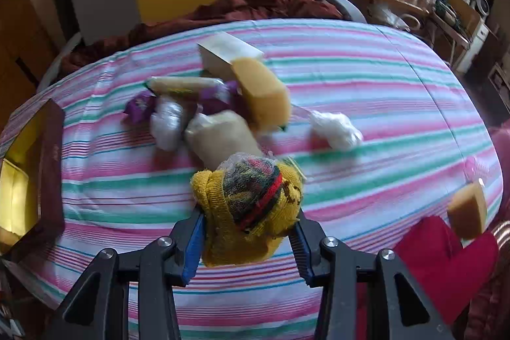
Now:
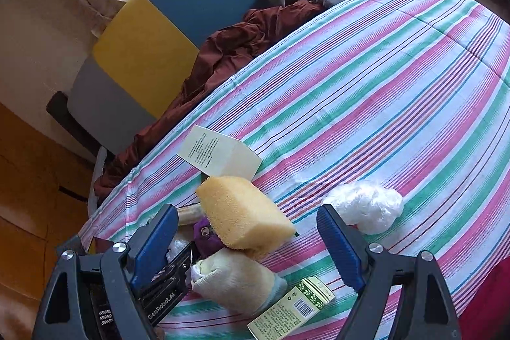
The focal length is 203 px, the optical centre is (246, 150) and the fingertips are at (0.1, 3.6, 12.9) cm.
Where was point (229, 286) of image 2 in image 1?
[231, 138]
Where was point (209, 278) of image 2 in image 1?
[218, 125]
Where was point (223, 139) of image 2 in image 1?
[249, 46]
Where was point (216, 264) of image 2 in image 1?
[228, 115]
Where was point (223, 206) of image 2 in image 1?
[255, 73]
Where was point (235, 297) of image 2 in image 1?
[230, 150]
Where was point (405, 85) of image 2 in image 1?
[380, 89]
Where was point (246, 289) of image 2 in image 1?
[242, 146]
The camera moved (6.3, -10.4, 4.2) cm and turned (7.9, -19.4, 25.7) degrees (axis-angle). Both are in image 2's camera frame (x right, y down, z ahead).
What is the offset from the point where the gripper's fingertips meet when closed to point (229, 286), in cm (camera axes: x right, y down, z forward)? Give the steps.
Same point in image 1: (231, 138)
Lens distortion: too large to triangulate
Estimated depth ~ 13.9 cm
Right of the camera ~ -1.4 cm
Down from the camera ~ 11.3 cm
Offset = (right, down, depth) - fingertips = (-1.4, 11.3, 13.9) - (0.1, 3.6, 12.9) = (-1.5, 7.7, 1.0) cm
Would the fingertips close on that exact spot? no
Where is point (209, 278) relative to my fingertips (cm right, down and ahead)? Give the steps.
Same point in image 1: (218, 125)
Lens distortion: too large to triangulate
Estimated depth ~ 14.1 cm
Right of the camera ~ -3.1 cm
Down from the camera ~ 10.5 cm
Offset = (right, down, depth) - fingertips = (-3.1, 10.5, 14.1) - (0.1, 3.6, 12.9) = (-3.2, 6.9, 1.2) cm
Would the fingertips close on that exact spot? no
